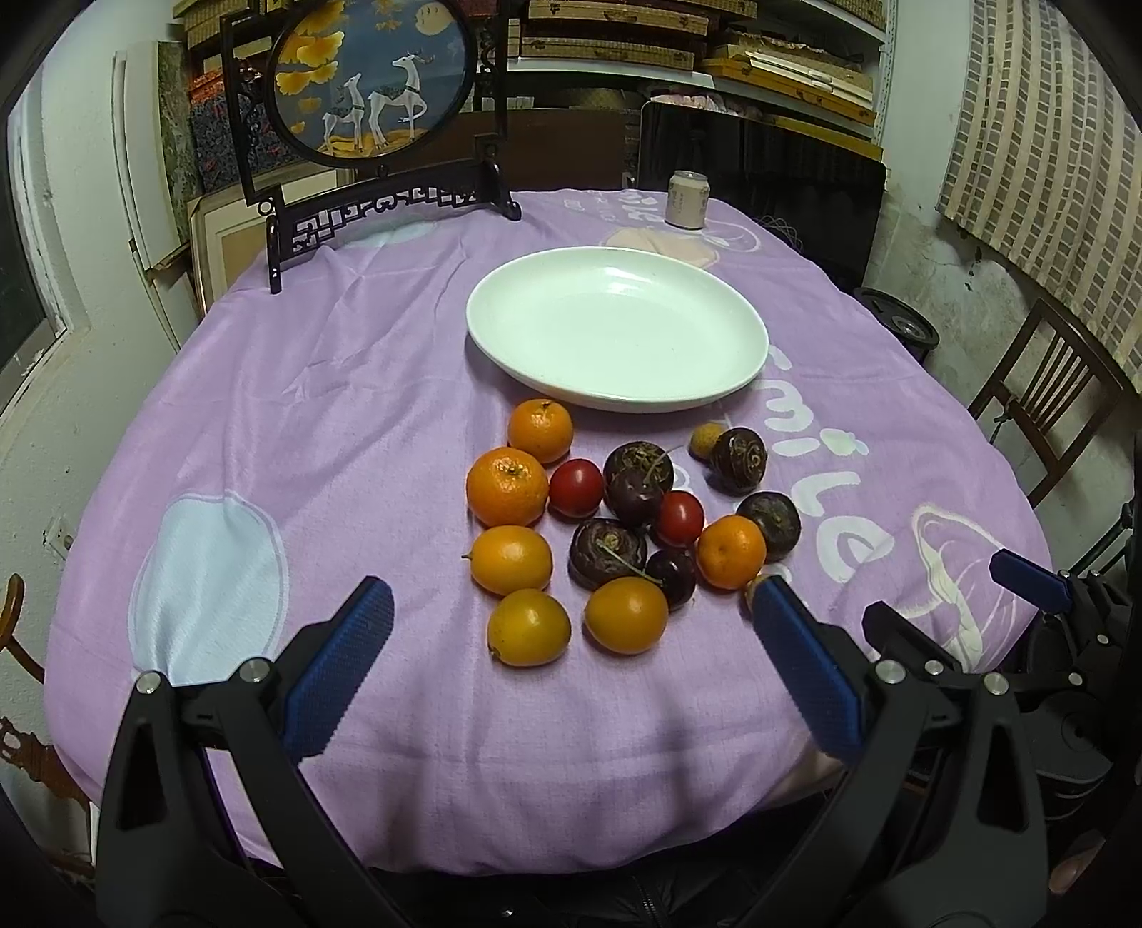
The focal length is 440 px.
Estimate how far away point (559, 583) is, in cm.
22.0
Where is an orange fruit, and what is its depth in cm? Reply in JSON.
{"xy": [505, 485], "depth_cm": 22.6}
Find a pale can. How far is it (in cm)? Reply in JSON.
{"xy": [687, 195], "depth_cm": 57.4}
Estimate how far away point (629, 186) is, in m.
1.203
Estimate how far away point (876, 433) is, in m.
0.306
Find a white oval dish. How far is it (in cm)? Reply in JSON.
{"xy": [620, 330], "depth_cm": 37.7}
